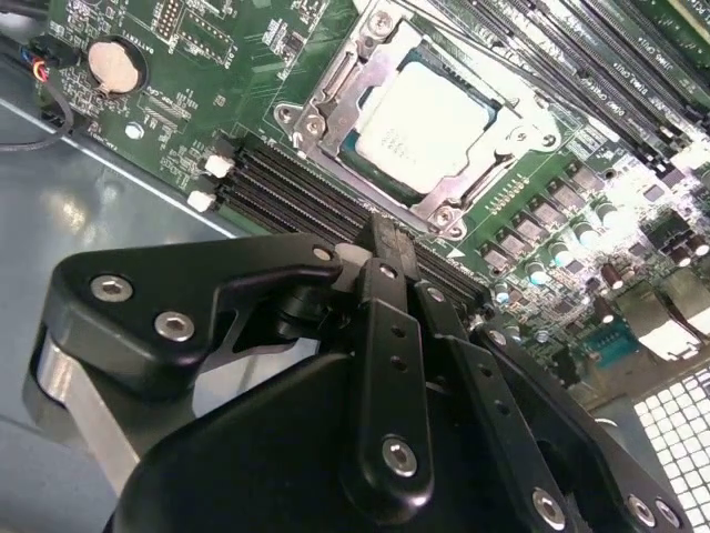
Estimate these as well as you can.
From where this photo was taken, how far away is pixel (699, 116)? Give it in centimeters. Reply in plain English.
About 16.2 centimeters from the camera.

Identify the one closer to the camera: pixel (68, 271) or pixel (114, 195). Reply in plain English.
Pixel (68, 271), I think.

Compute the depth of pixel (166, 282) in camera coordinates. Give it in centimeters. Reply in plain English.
The camera is 8.0 centimeters from pixel (166, 282).

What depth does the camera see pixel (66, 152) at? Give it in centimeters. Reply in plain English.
Estimated at 19.0 centimeters.

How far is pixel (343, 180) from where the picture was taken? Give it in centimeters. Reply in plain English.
Somewhere near 19.9 centimeters.

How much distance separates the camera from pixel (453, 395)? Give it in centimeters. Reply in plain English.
Somewhere near 9.3 centimeters.

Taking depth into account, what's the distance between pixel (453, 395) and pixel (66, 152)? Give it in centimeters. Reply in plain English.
19.2 centimeters or so.

